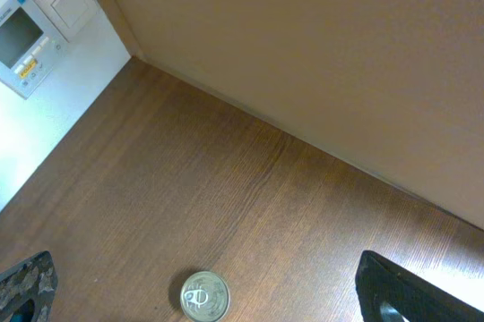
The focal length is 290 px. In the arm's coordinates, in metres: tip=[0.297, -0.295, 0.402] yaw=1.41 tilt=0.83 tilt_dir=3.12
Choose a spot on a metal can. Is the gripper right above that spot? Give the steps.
Metal can: pixel (205, 294)
Spot straight below the gripper: (245, 277)
Offset right in the picture ≈ -0.061 m
Offset up in the picture ≈ -0.026 m
Picture right, in the arm's axes = (cos(yaw), sin(yaw)) = (cos(1.41), sin(1.41)) = (0.160, 0.987)
Picture up, in the arm's axes = (-sin(yaw), cos(yaw)) = (-0.987, 0.160)
Move = offset right × picture right + offset up × picture up = -0.061 × (0.160, 0.987) + (-0.026) × (-0.987, 0.160) = (0.016, -0.064) m
Target = tip + move = (0.297, -0.295) + (0.016, -0.064) = (0.313, -0.359) m
Distance to move = √(0.016² + (-0.064)²) = 0.066 m
Lined up (within 0.02 m)? 0.066 ≥ 0.02, so no
